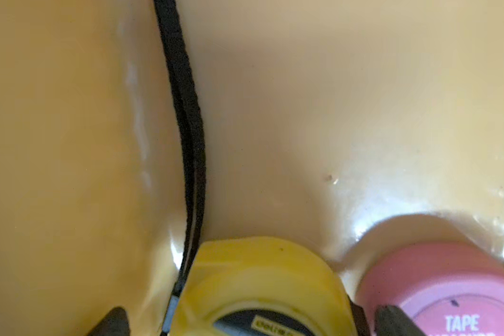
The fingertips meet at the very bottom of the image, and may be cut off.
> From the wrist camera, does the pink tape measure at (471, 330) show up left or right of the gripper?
right
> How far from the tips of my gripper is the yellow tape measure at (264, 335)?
0.005 m
